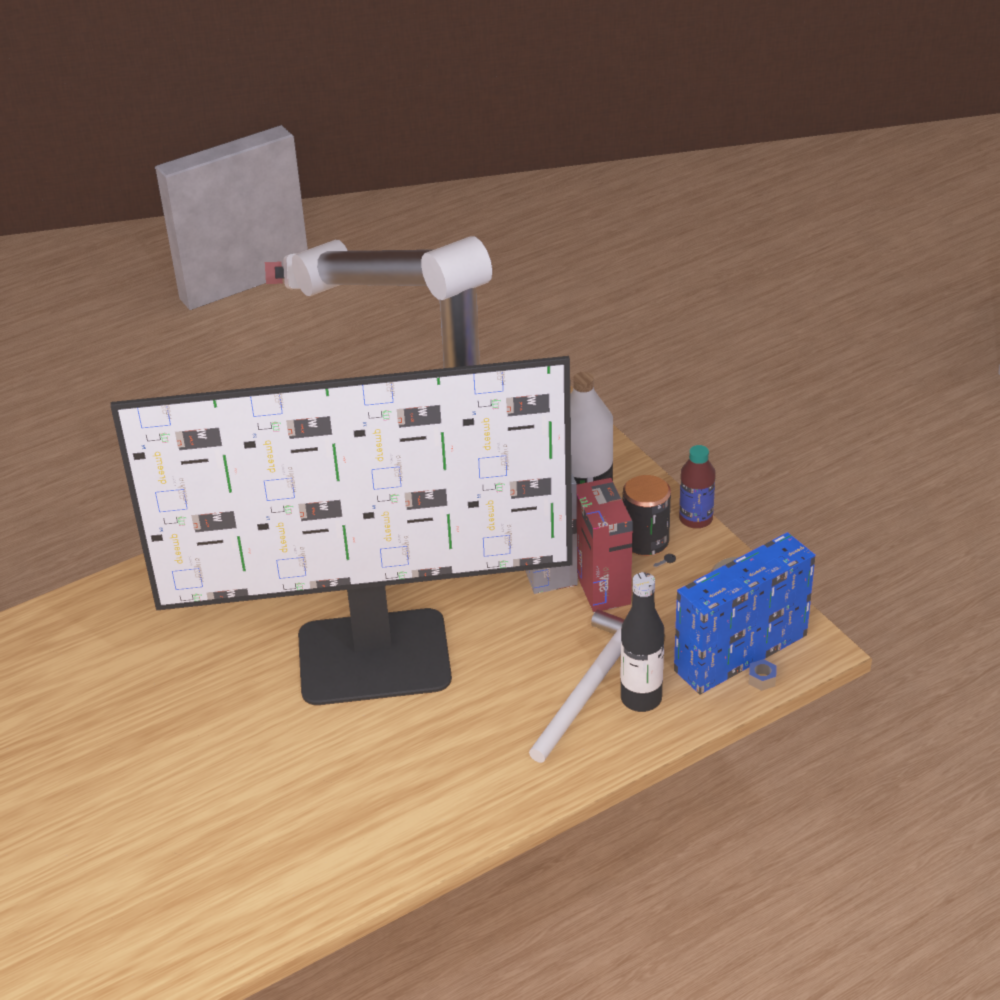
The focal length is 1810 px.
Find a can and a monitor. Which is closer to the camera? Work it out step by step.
Can: pixel (648, 513), depth ≈ 276.9 cm
Monitor: pixel (354, 503), depth ≈ 248.0 cm
Comparison: 248.0 < 276.9
Answer: monitor
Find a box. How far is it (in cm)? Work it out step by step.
Location: (603, 545)
Edge pixels: (603, 479), (605, 609)
Span in the image = √((605 − 603)² + (609 − 479)²) = 130 px
Physical span ≈ 19.9 cm
Depth = focal length × physical span ÷ span in the image = 1810 × 19.9 ÷ 130 = 277.1 cm
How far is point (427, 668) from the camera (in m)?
2.651
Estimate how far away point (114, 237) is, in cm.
495.8
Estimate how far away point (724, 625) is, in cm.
254.3
